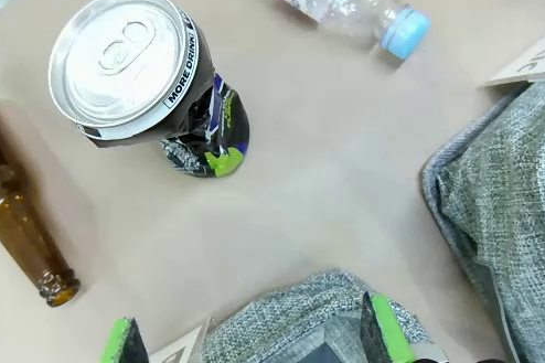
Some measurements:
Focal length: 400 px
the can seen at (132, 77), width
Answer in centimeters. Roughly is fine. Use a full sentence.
The real width of the can seen at (132, 77) is roughly 5 centimeters.
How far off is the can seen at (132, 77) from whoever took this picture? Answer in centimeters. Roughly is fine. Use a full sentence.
In this image, the depth of the can seen at (132, 77) is roughly 13 centimeters.
